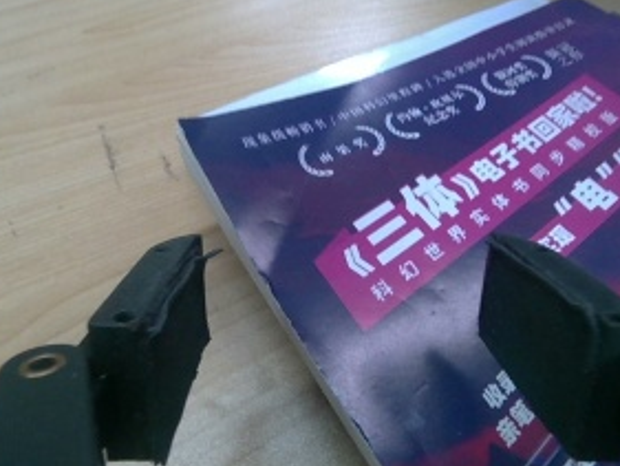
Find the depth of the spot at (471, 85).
17.7 cm
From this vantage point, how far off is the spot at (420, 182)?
15.0 cm
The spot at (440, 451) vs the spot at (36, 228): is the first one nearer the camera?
Yes
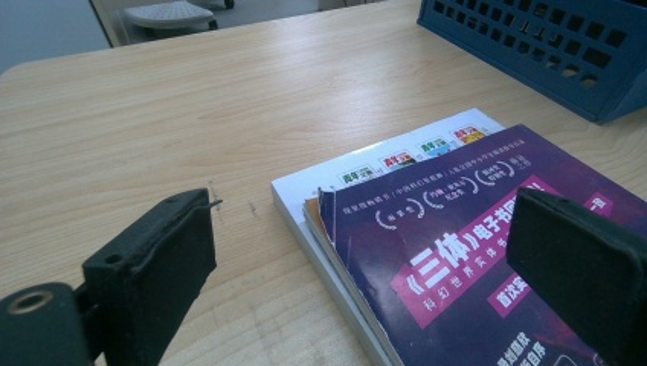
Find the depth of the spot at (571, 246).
7.4 cm
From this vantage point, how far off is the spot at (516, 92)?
32.9 cm
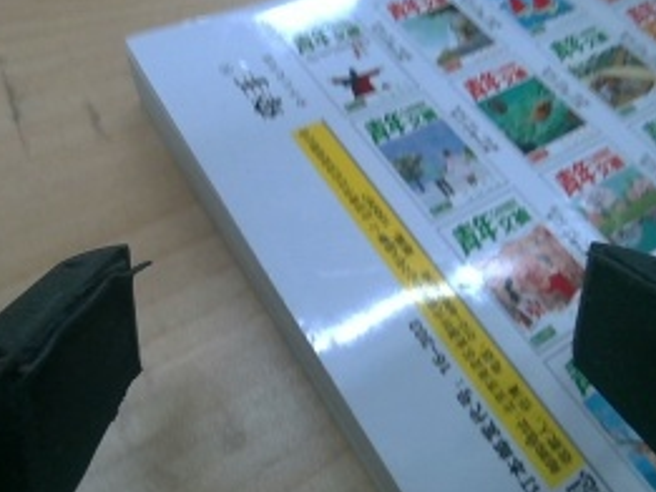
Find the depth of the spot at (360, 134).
13.9 cm
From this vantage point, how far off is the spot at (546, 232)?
13.1 cm
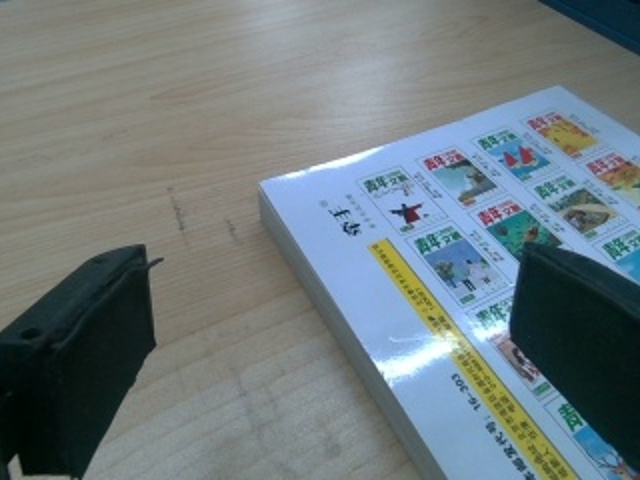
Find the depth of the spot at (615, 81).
28.9 cm
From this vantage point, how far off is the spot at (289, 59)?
29.1 cm
